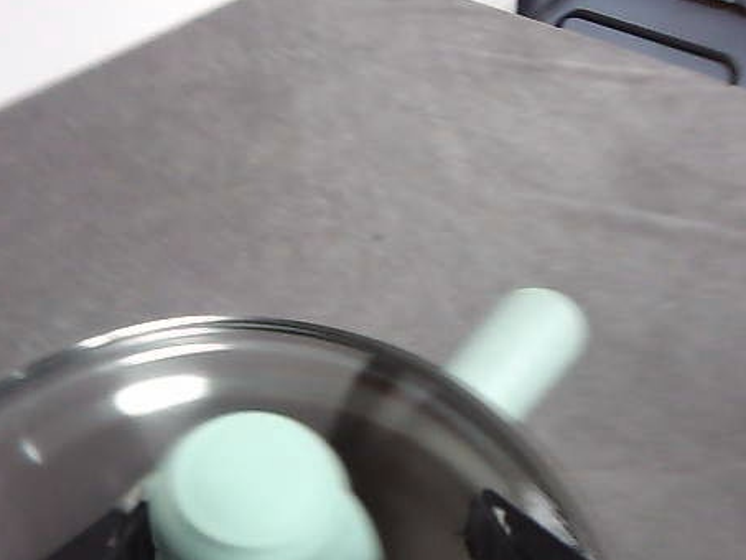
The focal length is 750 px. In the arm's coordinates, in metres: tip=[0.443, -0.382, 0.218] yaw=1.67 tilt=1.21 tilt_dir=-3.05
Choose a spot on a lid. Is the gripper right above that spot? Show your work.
Lid: pixel (33, 457)
Going straight down, the gripper lands at: (318, 518)
Offset right in the image ≈ -0.068 m
Offset up in the image ≈ 0.046 m
Image right, in the arm's axes = (cos(yaw), sin(yaw)) = (cos(1.67), sin(1.67)) = (-0.099, 0.995)
Image up, in the arm's axes = (-sin(yaw), cos(yaw)) = (-0.995, -0.099)
Move = offset right × image right + offset up × image up = -0.068 × (-0.099, 0.995) + 0.046 × (-0.995, -0.099) = (-0.039, -0.072) m
New position = tip + move = (0.443, -0.382) + (-0.039, -0.072) = (0.404, -0.454) m
Distance to move = √((-0.039)² + (-0.072)²) = 0.082 m
Lined up (within 0.02 m)? 0.082 ≥ 0.02, so no
